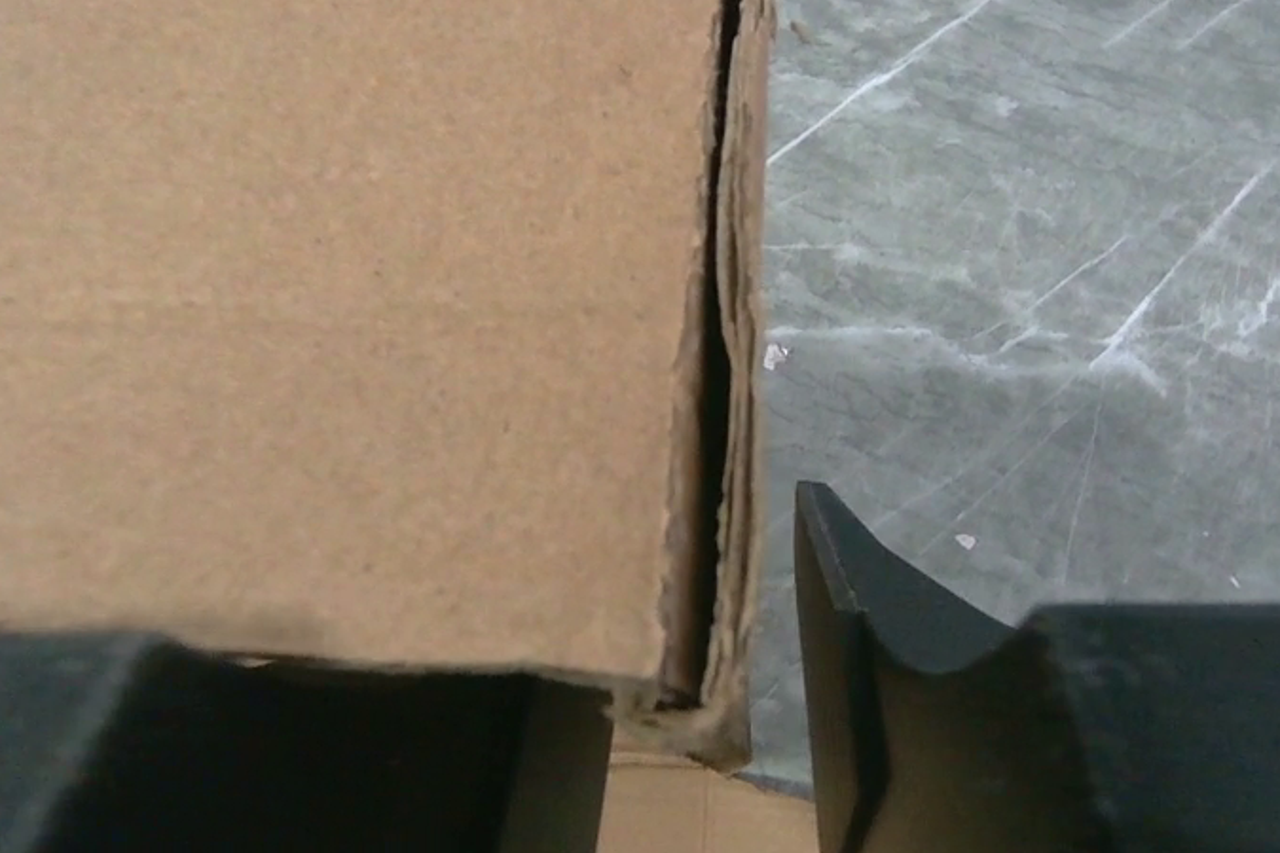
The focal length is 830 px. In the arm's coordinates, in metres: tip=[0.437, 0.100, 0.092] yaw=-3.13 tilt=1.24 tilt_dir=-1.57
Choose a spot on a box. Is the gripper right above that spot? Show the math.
Box: at (346, 201)
Spot straight below the gripper: (717, 501)
Error right in the image ~ -0.021 m
Error up in the image ~ -0.006 m (measured in the arm's xy plane; from this camera angle, the point appears above the landing spot)
Image right, in the arm's axes = (cos(yaw), sin(yaw)) = (cos(-3.13), sin(-3.13)) = (-1.000, -0.012)
Image up, in the arm's axes = (-sin(yaw), cos(yaw)) = (0.012, -1.000)
Move = error right * image right + error up * image up = -0.021 * (-1.000, -0.012) + (-0.006) * (0.012, -1.000) = (0.021, 0.006) m
New position = tip + move = (0.437, 0.100) + (0.021, 0.006) = (0.458, 0.106) m
Length of the move = sqrt(0.021**2 + 0.006**2) = 0.022 m
Lined up (within 0.02 m)? 0.022 >= 0.02, so no
